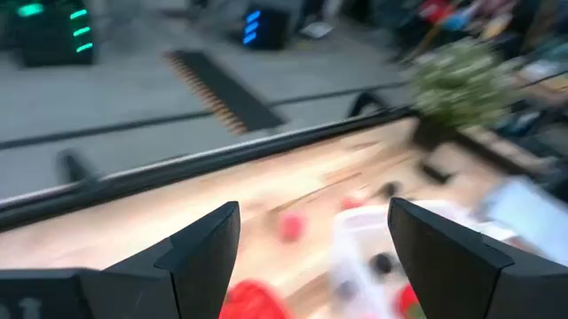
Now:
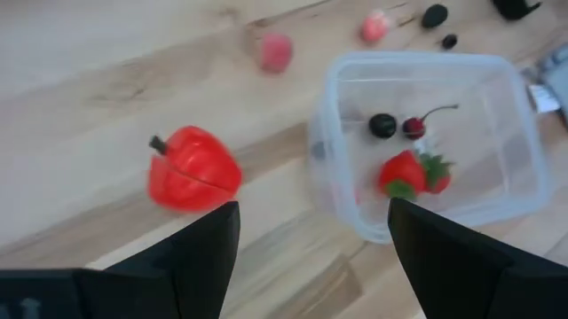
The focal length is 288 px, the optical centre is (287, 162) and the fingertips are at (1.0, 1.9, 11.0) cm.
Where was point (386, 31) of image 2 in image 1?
[362, 202]
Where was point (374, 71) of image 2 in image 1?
[365, 219]
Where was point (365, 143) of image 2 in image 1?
[376, 278]
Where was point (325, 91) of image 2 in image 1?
[335, 242]
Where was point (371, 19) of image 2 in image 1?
[349, 197]
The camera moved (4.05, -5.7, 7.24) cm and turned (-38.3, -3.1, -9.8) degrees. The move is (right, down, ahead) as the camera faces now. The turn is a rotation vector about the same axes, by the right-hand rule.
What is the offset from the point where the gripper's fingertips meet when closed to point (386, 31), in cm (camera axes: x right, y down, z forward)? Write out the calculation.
Match in image 1: (362, 202)
Lens distortion: small, but the shift is too small to rely on once the turn is undone
Depth by eye ≈ 28.1 cm
Right of the camera ≈ 9.8 cm
Down from the camera ≈ -12.9 cm
From the fingertips = (right, down, depth) - fingertips = (9.8, -12.9, 28.1) - (1.0, 1.9, 11.0) = (8.8, -14.8, 17.1) cm
Between the fingers? no
